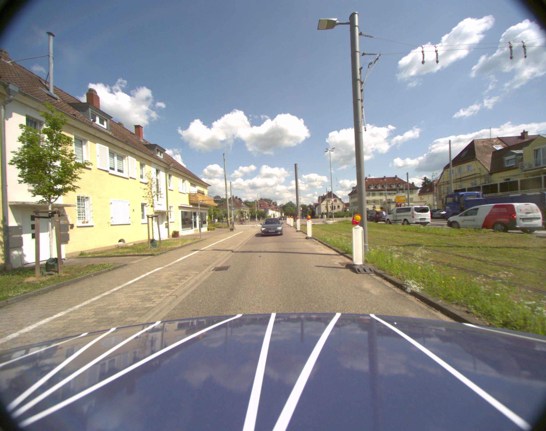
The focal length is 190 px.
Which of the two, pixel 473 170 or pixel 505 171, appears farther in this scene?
pixel 473 170

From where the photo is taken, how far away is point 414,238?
12106mm

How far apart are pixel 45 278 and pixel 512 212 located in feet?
67.8

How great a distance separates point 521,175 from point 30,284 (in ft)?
125

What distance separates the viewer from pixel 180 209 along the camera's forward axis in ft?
61.3

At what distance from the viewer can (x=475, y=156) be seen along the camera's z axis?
96.6ft

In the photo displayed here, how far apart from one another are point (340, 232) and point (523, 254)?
37.8 feet

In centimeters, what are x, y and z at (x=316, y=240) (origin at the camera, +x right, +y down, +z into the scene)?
(265, 143, 1207)

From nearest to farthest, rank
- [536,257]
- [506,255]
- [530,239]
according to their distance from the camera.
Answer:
[536,257], [506,255], [530,239]

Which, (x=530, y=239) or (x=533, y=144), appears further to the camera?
(x=533, y=144)

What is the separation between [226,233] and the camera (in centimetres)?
2141

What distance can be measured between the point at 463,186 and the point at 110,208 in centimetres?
4567

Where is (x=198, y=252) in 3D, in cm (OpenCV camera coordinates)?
(-381, 175, 970)

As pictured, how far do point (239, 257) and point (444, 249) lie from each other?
9109mm

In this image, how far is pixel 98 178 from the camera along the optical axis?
399 inches

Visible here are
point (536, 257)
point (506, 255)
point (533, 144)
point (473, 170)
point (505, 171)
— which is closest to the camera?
point (536, 257)

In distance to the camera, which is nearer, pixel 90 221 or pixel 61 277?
pixel 61 277

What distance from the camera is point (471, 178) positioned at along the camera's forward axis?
30.2 meters

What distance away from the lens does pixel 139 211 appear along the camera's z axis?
1308cm

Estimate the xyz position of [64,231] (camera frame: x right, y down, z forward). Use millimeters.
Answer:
(-8994, 595, 8220)

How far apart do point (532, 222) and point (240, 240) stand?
17.2 m

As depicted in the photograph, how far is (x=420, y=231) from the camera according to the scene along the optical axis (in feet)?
46.9

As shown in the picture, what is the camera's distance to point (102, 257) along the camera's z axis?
896 centimetres
